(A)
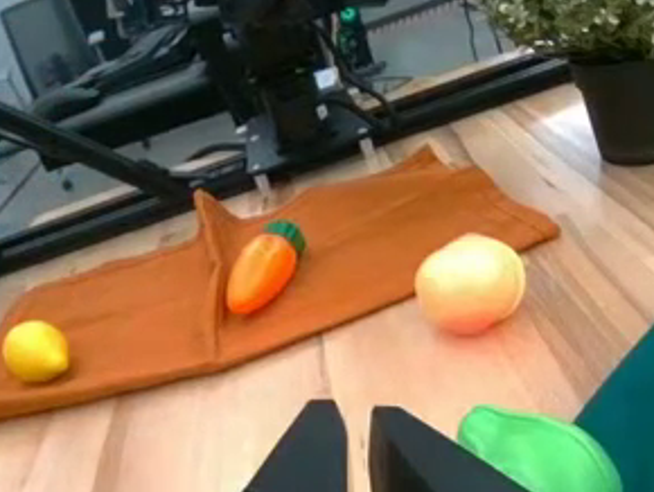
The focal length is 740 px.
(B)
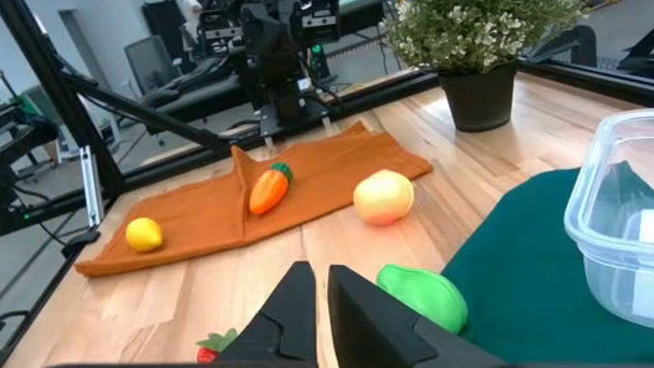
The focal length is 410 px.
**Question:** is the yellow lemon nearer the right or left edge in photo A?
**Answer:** left

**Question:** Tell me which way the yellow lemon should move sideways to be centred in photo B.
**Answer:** right

